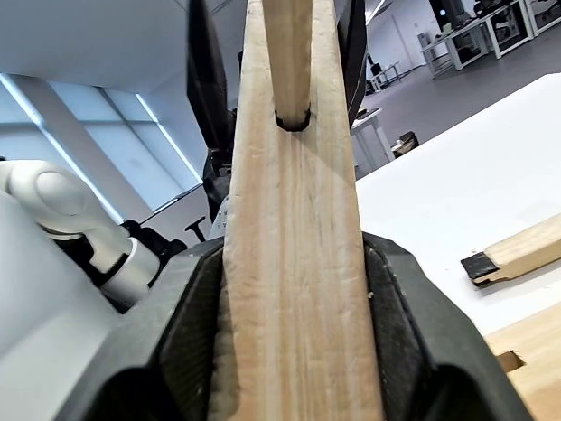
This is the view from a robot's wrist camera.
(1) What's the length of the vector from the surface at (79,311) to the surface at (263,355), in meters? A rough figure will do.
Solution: 0.21 meters.
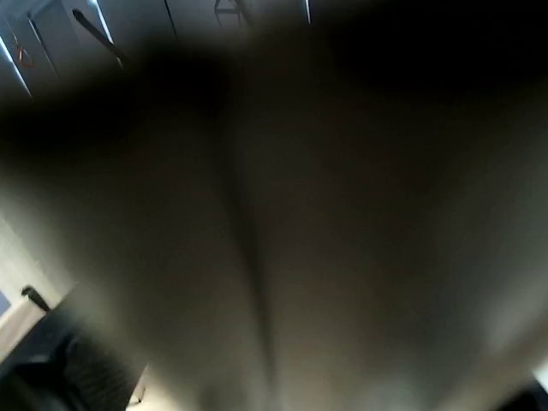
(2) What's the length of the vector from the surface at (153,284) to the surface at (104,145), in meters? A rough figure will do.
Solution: 0.05 meters.
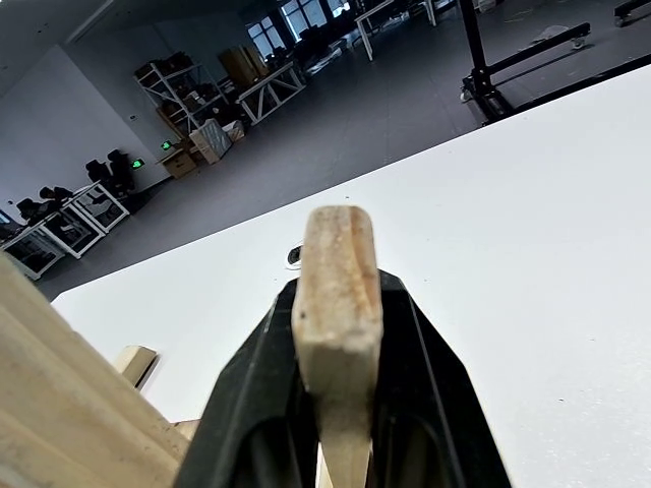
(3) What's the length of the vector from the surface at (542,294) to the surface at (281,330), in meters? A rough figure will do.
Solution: 0.17 meters.
